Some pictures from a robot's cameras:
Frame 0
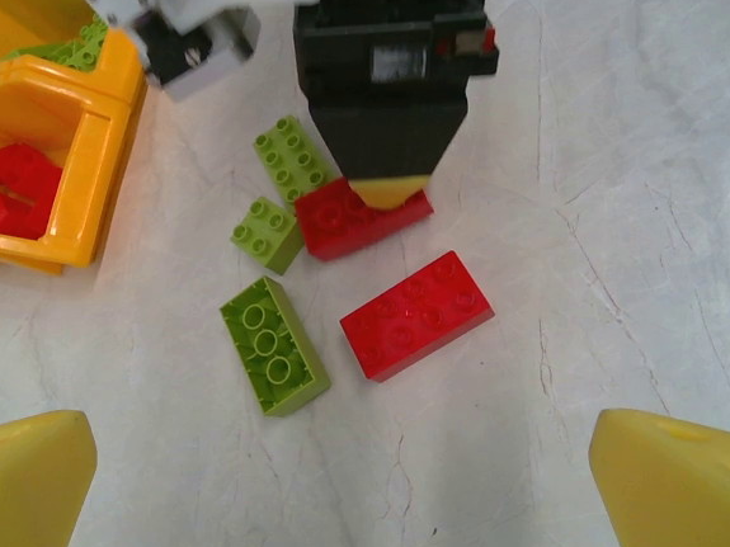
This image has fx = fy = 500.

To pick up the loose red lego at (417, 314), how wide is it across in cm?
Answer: ~3.5 centimetres
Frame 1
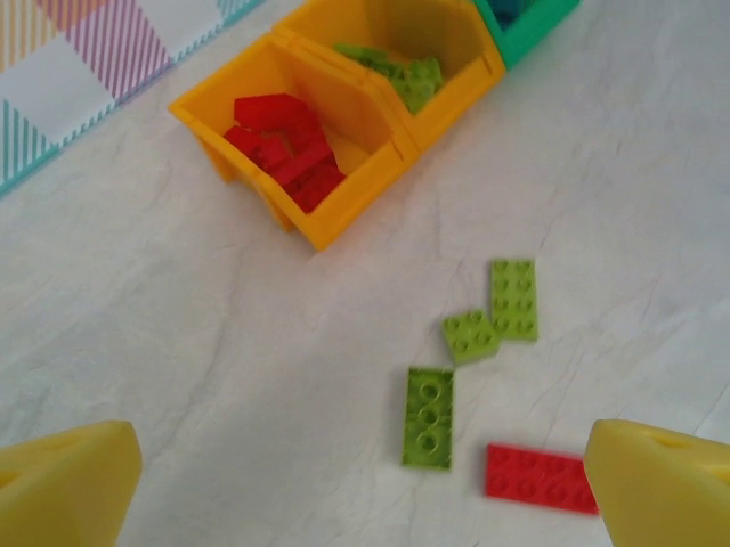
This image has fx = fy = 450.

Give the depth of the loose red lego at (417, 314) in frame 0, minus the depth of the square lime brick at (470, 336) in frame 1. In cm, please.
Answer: -8.3 centimetres
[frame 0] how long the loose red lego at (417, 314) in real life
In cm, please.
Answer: ~6.3 centimetres
